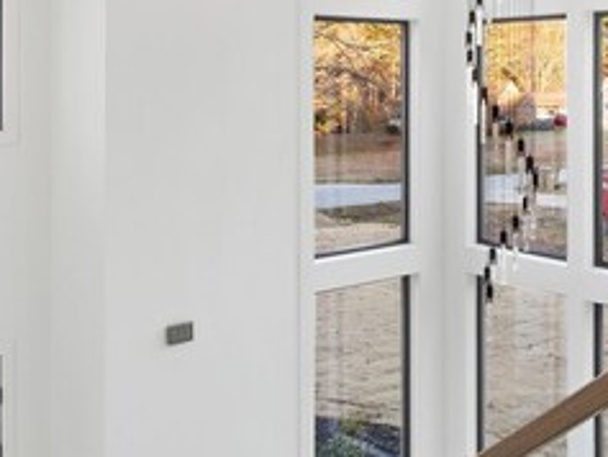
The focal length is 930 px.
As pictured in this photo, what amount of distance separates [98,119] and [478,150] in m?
2.54

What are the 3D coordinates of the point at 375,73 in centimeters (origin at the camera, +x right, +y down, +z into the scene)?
(48, -103, 607)

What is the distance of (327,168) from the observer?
19.4ft

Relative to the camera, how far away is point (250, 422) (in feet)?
18.3

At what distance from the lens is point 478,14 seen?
4.63m

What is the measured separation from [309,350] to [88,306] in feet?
4.51

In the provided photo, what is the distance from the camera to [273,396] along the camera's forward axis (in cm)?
567

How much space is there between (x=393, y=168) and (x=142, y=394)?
2.19 m

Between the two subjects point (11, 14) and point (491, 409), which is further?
point (491, 409)

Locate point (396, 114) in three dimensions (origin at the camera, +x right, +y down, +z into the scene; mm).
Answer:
(631, -775, 6212)

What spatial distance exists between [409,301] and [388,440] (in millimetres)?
925

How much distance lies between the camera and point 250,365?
18.2ft

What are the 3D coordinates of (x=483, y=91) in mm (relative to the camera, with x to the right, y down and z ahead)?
(1026, -780, 5155)

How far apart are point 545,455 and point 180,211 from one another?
2.81 m

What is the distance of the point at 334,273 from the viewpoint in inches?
234

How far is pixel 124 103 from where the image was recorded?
4.90 m

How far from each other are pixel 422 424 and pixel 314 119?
7.41 ft

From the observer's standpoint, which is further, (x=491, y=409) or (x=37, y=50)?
(x=491, y=409)

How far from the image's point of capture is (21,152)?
17.7 feet

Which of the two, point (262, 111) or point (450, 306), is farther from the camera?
point (450, 306)

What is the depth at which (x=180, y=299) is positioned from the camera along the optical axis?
17.2 ft
